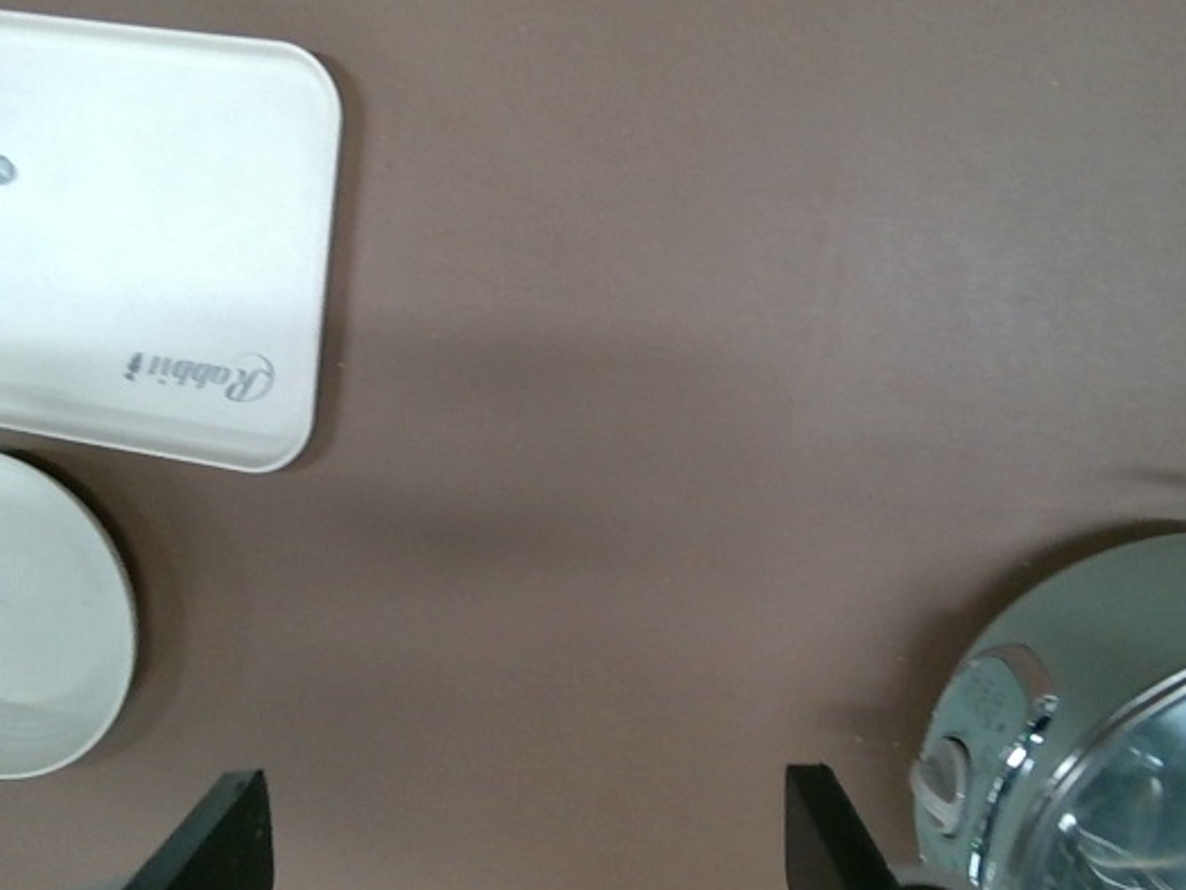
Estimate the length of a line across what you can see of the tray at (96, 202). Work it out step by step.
Real size ≈ 22.4 cm
Edge pixels: (59, 436), (106, 23)
Size in the image = √((106 − 59)² + (436 − 23)²) = 416 px
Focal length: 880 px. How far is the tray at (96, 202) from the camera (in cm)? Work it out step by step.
Depth = focal length × real size ÷ size in the image = 880 × 22.4 ÷ 416 = 47.4 cm
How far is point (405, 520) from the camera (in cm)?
47.4
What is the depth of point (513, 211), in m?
0.44
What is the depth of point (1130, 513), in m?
0.42
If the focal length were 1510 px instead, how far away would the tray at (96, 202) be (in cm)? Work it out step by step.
Depth = focal length × real size ÷ size in the image = 1510 × 22.4 ÷ 416 = 81.3 cm
